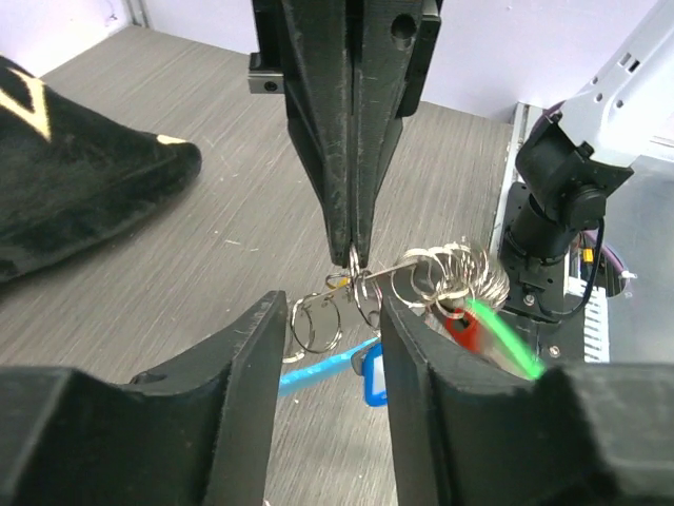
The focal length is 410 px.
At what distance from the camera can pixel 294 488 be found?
0.310 m

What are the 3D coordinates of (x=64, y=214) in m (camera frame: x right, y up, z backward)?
(-0.252, 0.037, -0.378)

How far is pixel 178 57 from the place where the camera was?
27.45 inches

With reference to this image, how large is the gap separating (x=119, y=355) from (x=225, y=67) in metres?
0.511

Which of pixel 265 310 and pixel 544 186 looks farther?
pixel 544 186

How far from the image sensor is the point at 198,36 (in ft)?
2.558

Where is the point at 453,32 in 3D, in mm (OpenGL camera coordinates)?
(178, 341, -627)

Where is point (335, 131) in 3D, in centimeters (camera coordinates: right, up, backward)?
(-0.1, 4.1, -13.8)

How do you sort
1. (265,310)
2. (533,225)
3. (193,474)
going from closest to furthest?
1. (193,474)
2. (265,310)
3. (533,225)

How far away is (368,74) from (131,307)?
0.354 m

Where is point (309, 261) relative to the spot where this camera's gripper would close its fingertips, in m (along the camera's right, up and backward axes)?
(-0.028, 0.009, -0.295)

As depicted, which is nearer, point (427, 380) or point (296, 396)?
point (427, 380)

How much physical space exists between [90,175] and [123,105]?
279 mm

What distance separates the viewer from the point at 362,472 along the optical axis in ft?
1.051

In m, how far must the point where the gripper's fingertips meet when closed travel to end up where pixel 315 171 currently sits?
0.059

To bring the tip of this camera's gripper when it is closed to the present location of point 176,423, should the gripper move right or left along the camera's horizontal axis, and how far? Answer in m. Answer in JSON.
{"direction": "left", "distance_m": 0.018}

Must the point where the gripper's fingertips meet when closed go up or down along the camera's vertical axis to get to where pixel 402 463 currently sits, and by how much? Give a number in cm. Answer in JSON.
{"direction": "down", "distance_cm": 3.5}

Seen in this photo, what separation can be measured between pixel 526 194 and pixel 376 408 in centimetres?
33.5

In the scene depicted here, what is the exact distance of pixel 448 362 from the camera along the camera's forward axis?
0.084m

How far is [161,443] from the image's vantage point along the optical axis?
0.178 feet

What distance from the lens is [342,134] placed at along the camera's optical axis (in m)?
0.139

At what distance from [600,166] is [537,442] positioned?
1.211 ft

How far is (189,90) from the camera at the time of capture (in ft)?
2.085

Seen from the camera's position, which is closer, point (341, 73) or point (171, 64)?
point (341, 73)

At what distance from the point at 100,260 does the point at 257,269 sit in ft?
0.535

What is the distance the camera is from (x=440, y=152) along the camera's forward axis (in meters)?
0.579

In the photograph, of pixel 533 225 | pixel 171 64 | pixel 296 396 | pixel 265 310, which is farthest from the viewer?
pixel 171 64
